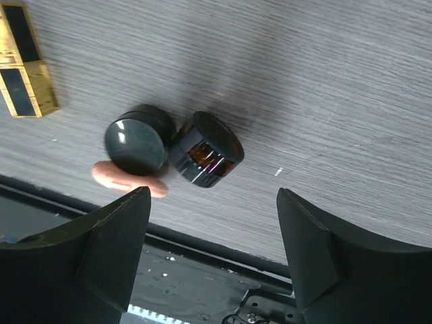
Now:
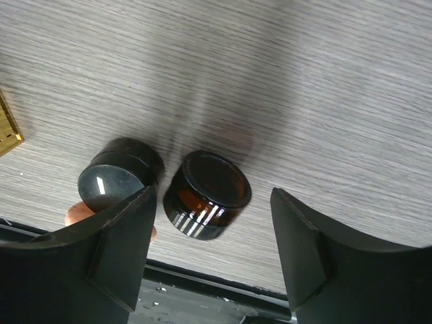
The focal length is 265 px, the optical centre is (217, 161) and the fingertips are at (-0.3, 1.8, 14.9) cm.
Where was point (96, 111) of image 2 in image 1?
[122, 80]
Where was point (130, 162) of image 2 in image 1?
[148, 119]
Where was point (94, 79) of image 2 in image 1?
[122, 52]
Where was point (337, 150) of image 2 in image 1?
[327, 114]
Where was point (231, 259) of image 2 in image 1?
[234, 226]
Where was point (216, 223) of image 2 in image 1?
[214, 171]
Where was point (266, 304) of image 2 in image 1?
[269, 278]
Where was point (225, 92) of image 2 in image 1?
[229, 61]
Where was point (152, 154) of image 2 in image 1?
[166, 117]
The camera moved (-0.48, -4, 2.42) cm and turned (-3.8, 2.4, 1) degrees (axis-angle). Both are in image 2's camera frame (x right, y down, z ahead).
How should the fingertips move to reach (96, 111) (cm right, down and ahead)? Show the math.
Match in image 1: (122, 80)
Lens distortion: small
Corrected for the turn = (122, 80) rotated by (3.8, -2.4, -1) degrees = (105, 61)
Shift in y = 61 - 111 = -50 px
Pixels from centre = 61 - 161 = -100 px
Depth = (focal length * move down - pixels from centre * move ahead) / shift = (265 * (-4) - (-100) * 2.42) / (-50) = (-1060 - (-242)) / (-50) = -818 / (-50) = 16.4 cm
Right of the camera = (x - centre x) * depth / focal length = (96 - 217) * 16.4 / 265 = -7.5 cm
Down from the camera = (y - centre y) * depth / focal length = (111 - 161) * 16.4 / 265 = -3.1 cm
From the fingertips = (right, down, depth) - fingertips = (-7.5, -3.1, 16.4) - (-0.3, 1.8, 14.9) = (-7.2, -4.9, 1.5) cm
Is that point where the fingertips would close? no
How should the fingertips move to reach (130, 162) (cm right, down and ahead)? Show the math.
Match in image 1: (148, 119)
Lens distortion: small
Corrected for the turn = (148, 119) rotated by (3.8, -2.4, -1) degrees = (134, 101)
Shift in y = 101 - 162 = -61 px
Pixels from centre = 101 - 161 = -60 px
Depth = (focal length * move down - pixels from centre * move ahead) / shift = (265 * (-4) - (-60) * 2.42) / (-61) = (-1060 - (-145.2)) / (-61) = -914.8 / (-61) = 15.0 cm
Right of the camera = (x - centre x) * depth / focal length = (130 - 217) * 15.0 / 265 = -4.9 cm
Down from the camera = (y - centre y) * depth / focal length = (162 - 161) * 15.0 / 265 = 0.1 cm
From the fingertips = (right, down, depth) - fingertips = (-4.9, 0.1, 15.0) - (-0.3, 1.8, 14.9) = (-4.6, -1.7, 0.1) cm
Is that point where the fingertips would close? maybe
